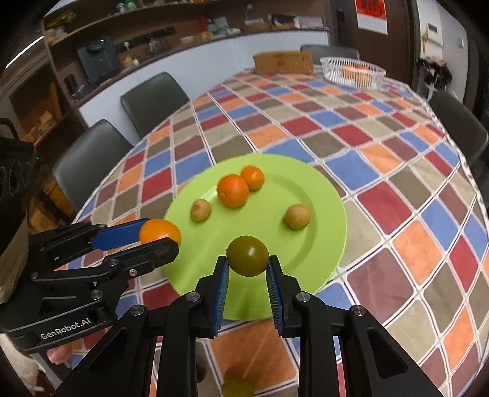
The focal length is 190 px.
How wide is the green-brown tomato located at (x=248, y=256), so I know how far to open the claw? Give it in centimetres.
2.6 cm
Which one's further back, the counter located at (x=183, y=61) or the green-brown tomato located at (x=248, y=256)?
The counter
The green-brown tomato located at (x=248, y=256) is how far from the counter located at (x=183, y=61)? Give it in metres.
1.429 m
